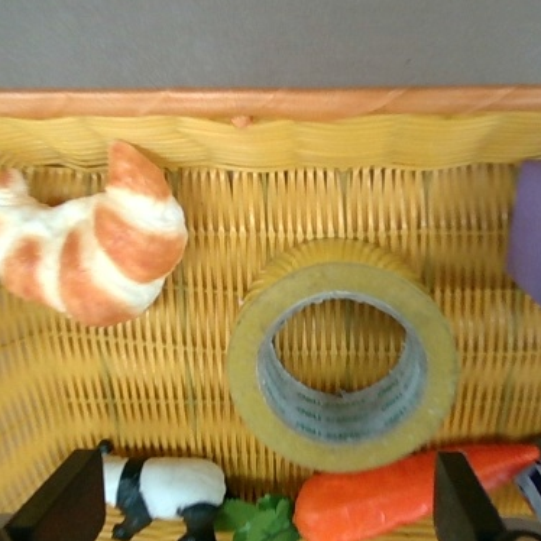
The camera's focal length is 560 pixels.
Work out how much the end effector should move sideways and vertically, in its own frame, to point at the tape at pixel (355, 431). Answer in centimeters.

right by 4, then down by 3

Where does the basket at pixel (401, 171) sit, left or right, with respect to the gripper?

right

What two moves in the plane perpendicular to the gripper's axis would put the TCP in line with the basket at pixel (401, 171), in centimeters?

right by 6, then up by 10

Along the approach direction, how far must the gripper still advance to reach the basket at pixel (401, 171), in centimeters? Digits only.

14

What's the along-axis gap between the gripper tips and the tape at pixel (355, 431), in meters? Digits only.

0.13

